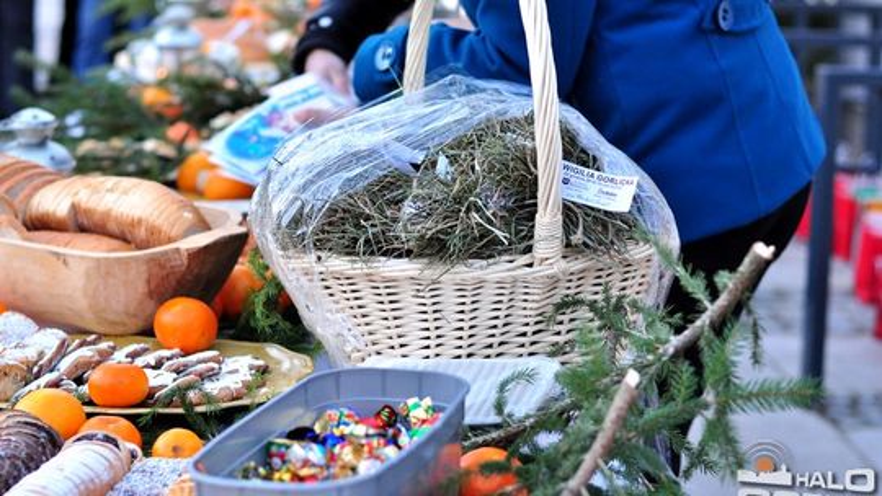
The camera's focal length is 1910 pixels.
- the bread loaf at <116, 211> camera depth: 2.43 m.
